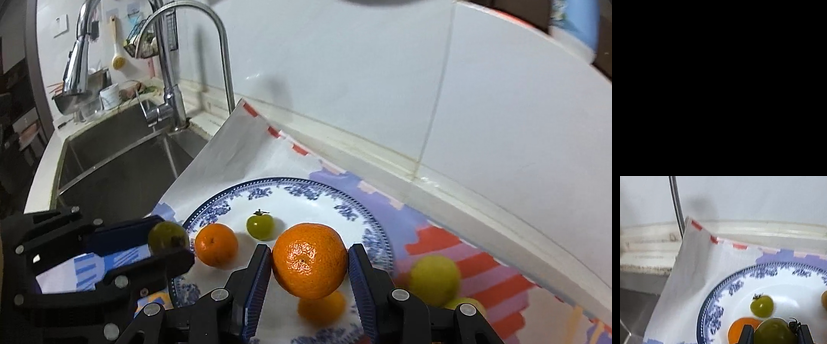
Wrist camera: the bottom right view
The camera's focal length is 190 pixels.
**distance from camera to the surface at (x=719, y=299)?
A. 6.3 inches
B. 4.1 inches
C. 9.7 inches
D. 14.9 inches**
C

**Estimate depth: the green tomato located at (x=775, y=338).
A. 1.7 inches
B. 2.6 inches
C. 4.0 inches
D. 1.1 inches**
C

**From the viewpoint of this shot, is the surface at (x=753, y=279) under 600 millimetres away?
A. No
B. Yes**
B

